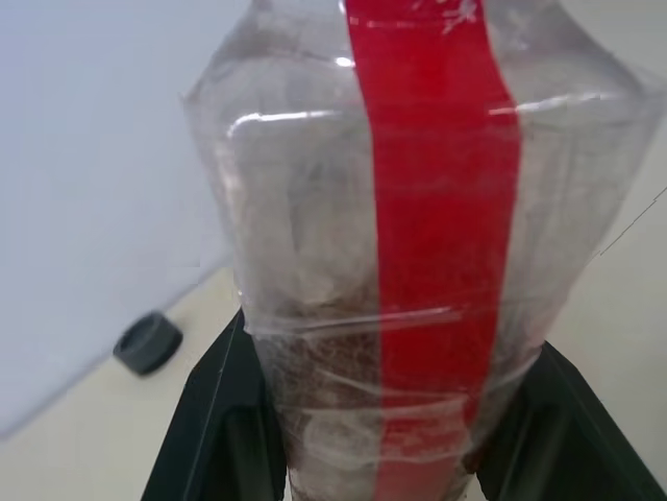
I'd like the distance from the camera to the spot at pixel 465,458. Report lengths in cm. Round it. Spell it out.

Seven centimetres.

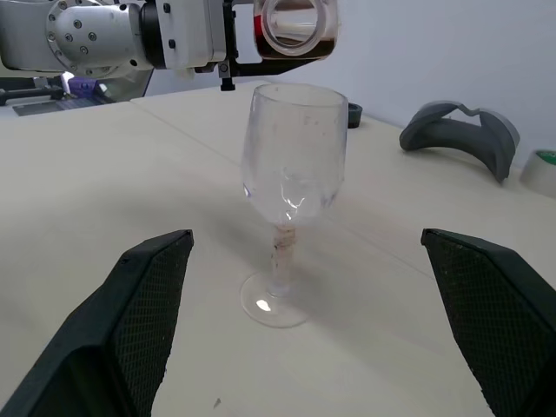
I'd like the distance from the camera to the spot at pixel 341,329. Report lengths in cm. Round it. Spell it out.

Twenty-seven centimetres.

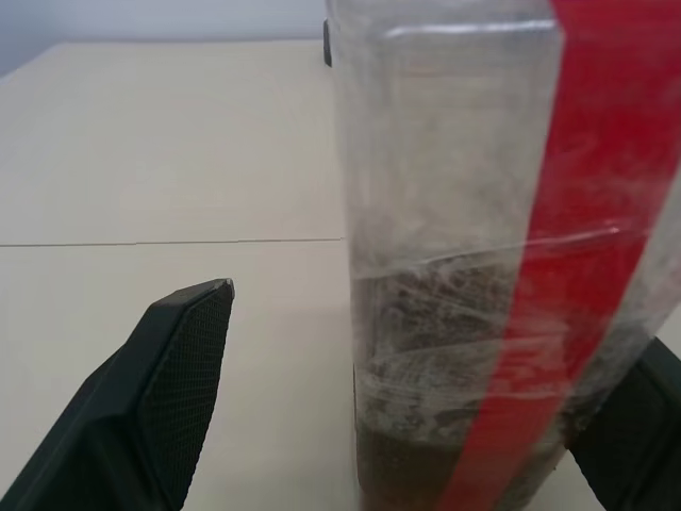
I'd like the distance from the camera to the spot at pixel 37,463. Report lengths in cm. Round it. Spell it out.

Five centimetres.

